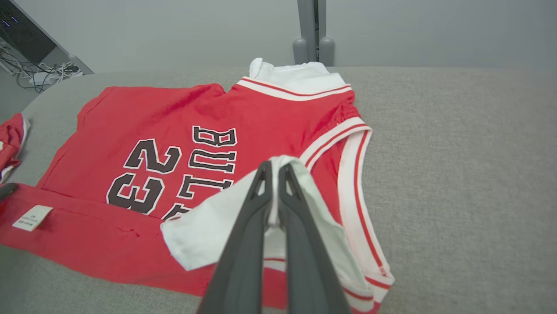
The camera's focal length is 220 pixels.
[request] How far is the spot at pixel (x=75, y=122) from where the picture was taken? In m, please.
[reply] 0.353 metres
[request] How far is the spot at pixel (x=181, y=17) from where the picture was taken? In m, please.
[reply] 0.578 metres
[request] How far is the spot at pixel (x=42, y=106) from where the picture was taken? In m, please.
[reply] 0.426 metres
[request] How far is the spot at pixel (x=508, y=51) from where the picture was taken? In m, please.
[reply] 0.433 metres
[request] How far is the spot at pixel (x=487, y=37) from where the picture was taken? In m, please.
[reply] 0.425 metres
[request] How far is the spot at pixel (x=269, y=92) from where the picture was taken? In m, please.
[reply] 0.277 metres
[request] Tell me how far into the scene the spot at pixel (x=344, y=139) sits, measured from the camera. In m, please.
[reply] 0.223 metres
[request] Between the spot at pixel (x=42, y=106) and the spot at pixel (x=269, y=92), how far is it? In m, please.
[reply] 0.512 metres
